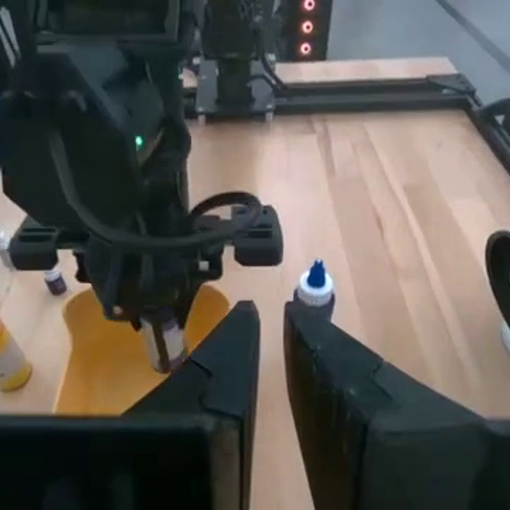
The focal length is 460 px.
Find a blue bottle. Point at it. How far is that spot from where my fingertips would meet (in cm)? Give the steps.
Where the fingertips would meet: pixel (268, 332), depth ≈ 10.9 cm
Blue bottle: pixel (315, 292), depth ≈ 36.8 cm
Ahead = object depth - fingertip depth = 36.8 - 10.9 = 25.9 cm
Right of the fingertips ≈ 6.3 cm
Down from the fingertips ≈ 1.3 cm
Distance = √(ahead² + right² + down²) = √(25.9² + 6.3² + 1.3²) = 26.7 cm
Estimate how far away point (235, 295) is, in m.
0.490
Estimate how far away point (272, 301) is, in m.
0.482
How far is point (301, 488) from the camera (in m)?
0.354
